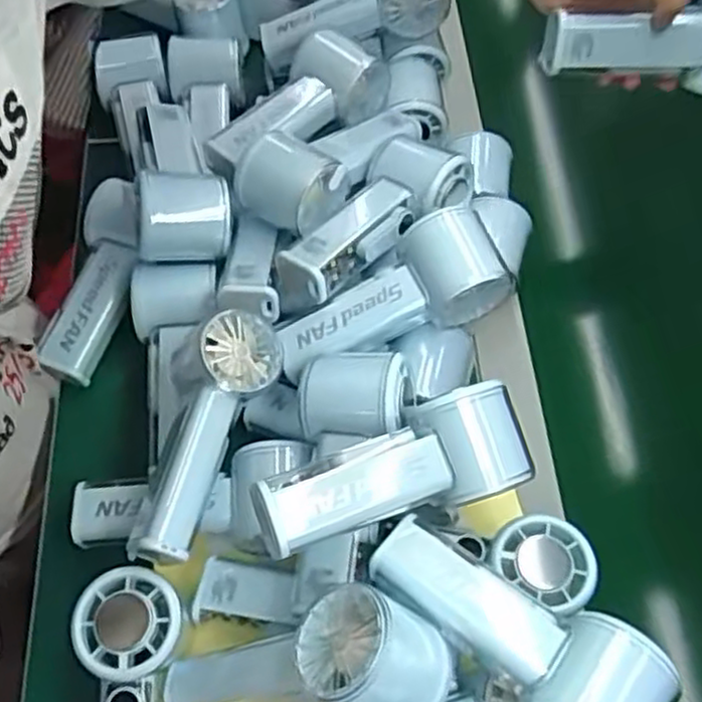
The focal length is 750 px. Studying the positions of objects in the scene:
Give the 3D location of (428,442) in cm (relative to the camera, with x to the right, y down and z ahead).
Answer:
(4.2, 4.9, 39.8)

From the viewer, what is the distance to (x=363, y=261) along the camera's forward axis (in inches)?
19.19

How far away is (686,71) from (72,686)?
1.800 ft

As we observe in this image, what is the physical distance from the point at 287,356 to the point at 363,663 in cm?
20.2

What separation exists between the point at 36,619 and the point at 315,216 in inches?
12.20

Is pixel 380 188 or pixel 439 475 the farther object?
pixel 380 188

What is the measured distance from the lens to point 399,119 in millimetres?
560

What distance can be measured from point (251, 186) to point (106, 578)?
26.6cm

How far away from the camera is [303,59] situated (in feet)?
1.866

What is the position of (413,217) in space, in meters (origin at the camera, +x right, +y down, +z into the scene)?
(0.042, -0.090, 0.506)

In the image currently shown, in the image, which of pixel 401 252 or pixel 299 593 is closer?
pixel 299 593

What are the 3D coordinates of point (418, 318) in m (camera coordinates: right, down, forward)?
(0.045, -0.021, 0.493)

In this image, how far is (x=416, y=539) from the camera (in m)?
0.400

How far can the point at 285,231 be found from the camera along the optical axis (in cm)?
51.8

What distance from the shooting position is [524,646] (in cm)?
36.5

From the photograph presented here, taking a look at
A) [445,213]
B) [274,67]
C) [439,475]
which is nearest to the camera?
[439,475]

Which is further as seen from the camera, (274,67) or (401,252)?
(274,67)

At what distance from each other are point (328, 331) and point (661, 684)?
0.265 m

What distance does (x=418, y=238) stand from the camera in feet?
1.589

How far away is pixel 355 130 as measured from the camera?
553 mm

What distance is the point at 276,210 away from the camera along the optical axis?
515 mm

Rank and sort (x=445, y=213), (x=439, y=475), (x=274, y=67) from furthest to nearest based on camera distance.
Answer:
(x=274, y=67), (x=445, y=213), (x=439, y=475)

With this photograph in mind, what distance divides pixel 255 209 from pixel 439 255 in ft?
0.434
